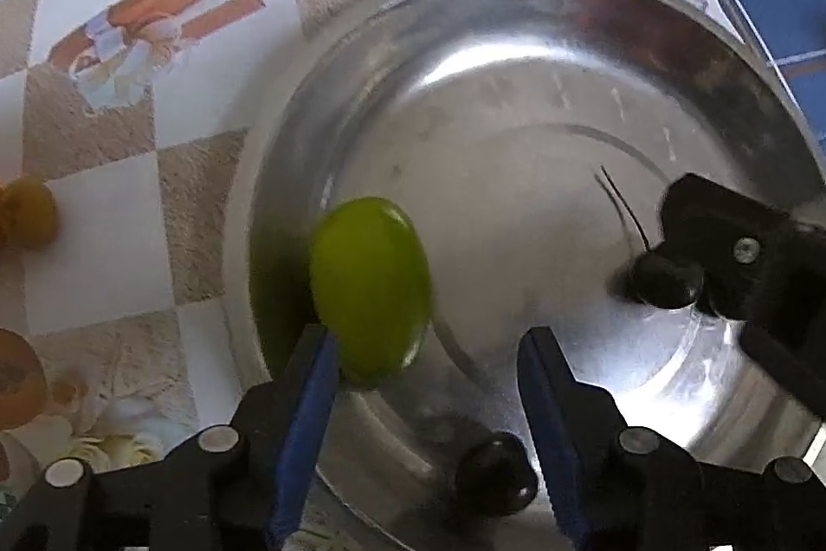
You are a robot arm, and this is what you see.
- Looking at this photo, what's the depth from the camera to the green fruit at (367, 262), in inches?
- Relative to the camera, the green fruit at (367, 262) sits at a depth of 5.9in.
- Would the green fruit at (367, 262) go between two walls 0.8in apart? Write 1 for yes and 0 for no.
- 0
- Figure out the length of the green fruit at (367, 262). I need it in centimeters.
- Physically, the green fruit at (367, 262) is about 5.1cm in length.
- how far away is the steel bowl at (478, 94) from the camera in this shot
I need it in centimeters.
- The depth of the steel bowl at (478, 94) is 20.7cm.
